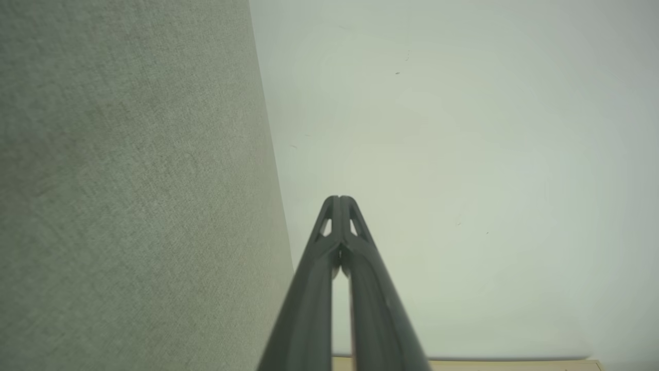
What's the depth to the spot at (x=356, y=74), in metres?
0.437
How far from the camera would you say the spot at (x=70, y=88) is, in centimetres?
11.1
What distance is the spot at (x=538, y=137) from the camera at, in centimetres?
44.7
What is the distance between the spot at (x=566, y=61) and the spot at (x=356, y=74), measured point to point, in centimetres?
35.3
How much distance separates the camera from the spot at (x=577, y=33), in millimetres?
379
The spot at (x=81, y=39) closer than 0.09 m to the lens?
no
